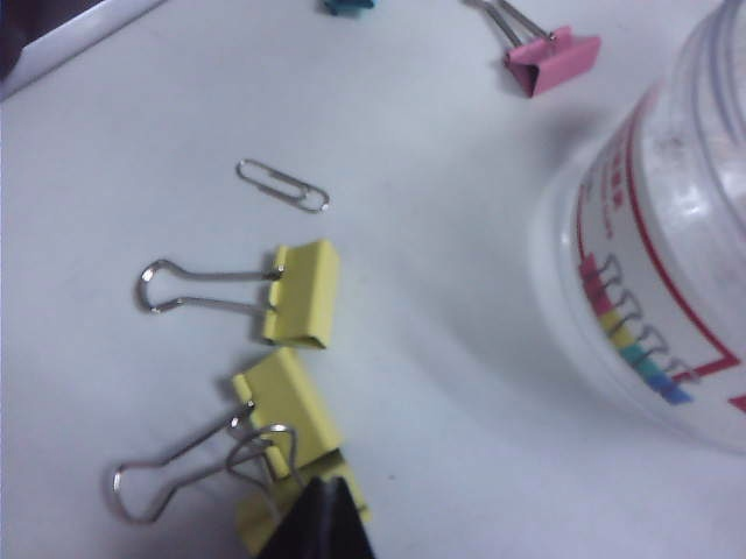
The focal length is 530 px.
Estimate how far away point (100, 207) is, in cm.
14.3
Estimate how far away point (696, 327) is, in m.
0.10
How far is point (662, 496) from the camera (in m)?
0.13
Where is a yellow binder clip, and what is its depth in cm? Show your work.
Pixel: (298, 309)
Endpoints: (141, 274), (335, 295)
Span in pixels = sqrt((335 - 141)^2 + (295 - 274)^2) = 195 px
Actual span ≈ 5.0 cm
Distance = focal length * actual span / span in pixels = 530 * 5.0 / 195 = 13.6 cm
